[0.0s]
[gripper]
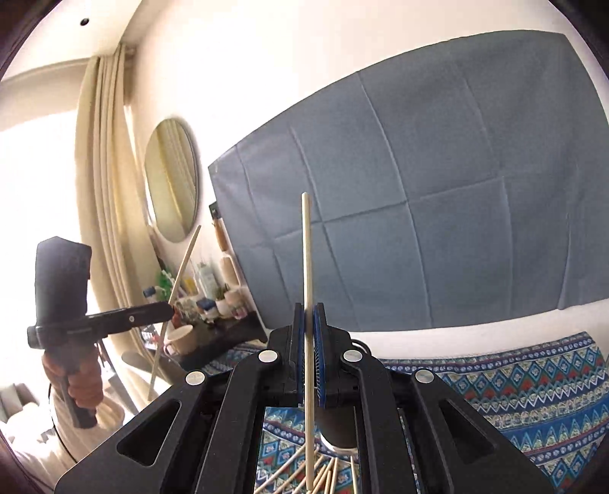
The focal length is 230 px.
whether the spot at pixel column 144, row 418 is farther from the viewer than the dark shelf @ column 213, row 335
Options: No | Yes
No
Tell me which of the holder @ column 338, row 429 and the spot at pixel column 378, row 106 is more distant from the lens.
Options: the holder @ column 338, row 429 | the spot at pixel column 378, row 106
the spot at pixel column 378, row 106
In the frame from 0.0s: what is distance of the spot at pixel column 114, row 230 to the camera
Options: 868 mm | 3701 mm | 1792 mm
868 mm
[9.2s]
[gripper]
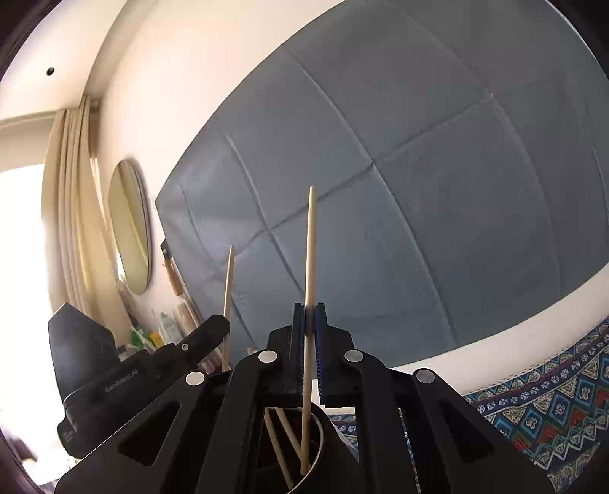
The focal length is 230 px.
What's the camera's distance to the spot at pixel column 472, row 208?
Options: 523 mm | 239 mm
239 mm
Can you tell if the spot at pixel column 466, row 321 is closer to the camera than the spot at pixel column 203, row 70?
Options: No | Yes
Yes
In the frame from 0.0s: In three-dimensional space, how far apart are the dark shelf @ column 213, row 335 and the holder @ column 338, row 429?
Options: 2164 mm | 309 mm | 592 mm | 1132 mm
592 mm
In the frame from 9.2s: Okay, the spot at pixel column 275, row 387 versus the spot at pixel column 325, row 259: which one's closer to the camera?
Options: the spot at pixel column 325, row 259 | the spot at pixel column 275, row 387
the spot at pixel column 275, row 387
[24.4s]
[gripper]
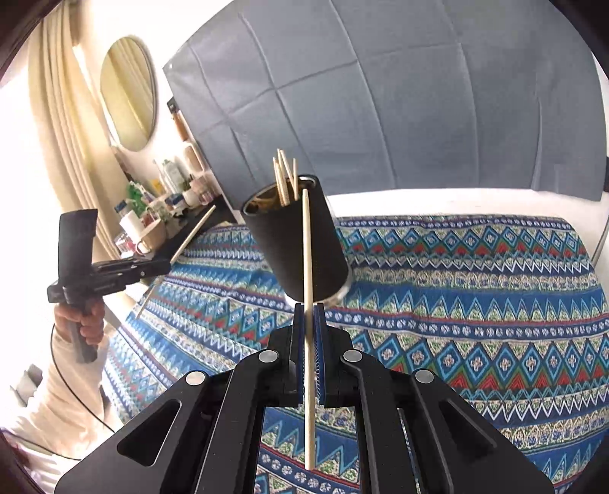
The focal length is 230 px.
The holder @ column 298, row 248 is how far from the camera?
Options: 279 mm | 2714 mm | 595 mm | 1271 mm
279 mm
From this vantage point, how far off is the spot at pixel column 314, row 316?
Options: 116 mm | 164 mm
116 mm
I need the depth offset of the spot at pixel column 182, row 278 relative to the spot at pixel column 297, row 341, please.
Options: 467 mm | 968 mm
467 mm
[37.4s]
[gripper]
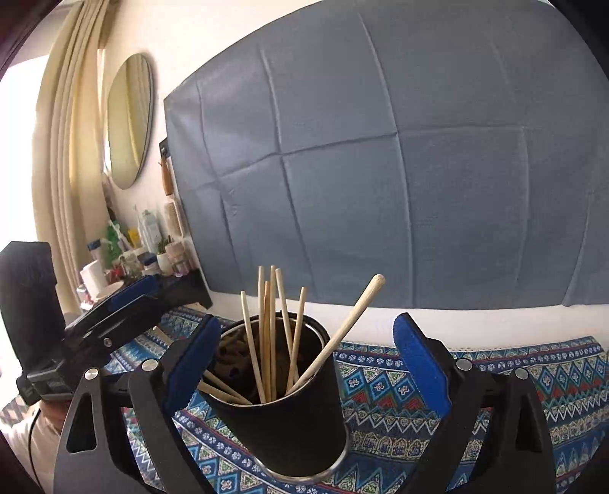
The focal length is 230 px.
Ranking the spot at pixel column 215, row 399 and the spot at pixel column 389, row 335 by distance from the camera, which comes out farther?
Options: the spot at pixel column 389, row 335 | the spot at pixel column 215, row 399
the spot at pixel column 389, row 335
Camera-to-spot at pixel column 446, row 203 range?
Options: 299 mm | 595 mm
299 mm
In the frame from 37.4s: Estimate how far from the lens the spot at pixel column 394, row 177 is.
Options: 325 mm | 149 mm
325 mm
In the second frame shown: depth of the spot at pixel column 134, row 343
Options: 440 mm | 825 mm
825 mm
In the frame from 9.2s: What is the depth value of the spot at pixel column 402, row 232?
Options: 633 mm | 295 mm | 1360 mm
295 mm
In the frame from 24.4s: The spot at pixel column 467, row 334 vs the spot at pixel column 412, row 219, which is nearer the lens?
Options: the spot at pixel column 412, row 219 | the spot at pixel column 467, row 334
the spot at pixel column 467, row 334
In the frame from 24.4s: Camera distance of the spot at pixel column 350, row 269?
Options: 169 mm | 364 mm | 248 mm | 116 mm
364 mm
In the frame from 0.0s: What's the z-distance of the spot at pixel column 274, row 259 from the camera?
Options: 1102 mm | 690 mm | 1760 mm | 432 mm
690 mm
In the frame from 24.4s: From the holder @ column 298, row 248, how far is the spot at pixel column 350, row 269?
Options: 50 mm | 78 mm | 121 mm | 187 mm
121 mm
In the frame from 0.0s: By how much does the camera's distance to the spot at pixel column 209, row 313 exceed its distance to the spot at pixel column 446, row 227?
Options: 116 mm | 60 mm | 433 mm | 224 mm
433 mm
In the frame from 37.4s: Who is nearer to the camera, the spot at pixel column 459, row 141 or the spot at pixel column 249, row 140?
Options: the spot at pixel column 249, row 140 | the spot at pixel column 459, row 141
the spot at pixel column 459, row 141
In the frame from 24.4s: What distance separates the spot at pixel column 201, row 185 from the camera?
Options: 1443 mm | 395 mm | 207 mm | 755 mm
755 mm
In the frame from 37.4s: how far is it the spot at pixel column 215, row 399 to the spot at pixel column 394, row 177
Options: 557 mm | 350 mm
350 mm
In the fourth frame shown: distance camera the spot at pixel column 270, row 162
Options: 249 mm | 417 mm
417 mm
